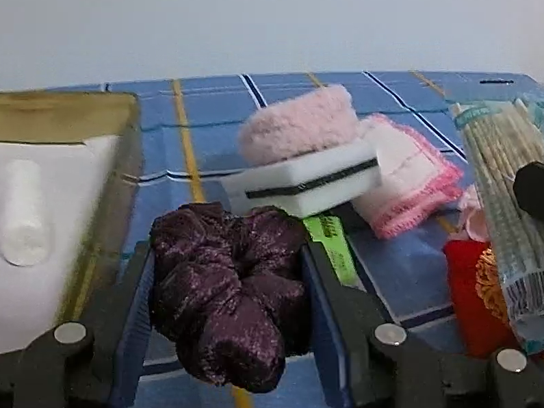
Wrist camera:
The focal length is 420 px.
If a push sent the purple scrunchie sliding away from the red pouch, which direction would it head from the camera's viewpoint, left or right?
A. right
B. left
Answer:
B. left
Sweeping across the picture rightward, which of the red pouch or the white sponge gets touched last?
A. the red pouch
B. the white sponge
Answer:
A. the red pouch
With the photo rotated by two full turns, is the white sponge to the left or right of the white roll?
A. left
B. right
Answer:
B. right
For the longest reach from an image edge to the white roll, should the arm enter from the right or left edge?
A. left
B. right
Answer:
B. right
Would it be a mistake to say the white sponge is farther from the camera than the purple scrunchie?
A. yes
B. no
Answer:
B. no
